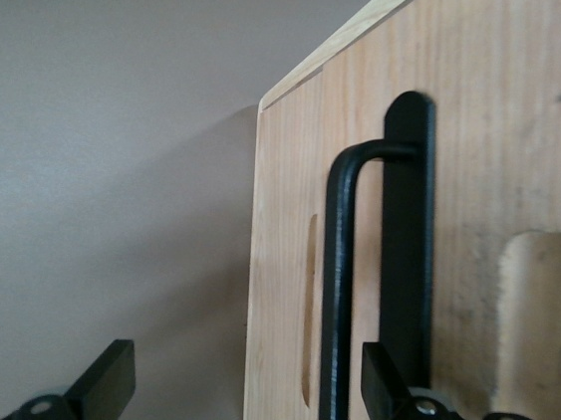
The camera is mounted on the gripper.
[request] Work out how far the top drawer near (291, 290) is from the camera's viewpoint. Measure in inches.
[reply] 11.1
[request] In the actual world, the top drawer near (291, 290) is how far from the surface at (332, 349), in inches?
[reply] 5.8
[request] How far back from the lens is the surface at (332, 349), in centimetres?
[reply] 13.4
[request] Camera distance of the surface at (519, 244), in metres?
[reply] 0.112
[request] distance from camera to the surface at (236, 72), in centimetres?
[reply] 37.9
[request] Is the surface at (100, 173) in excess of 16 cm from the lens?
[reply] yep
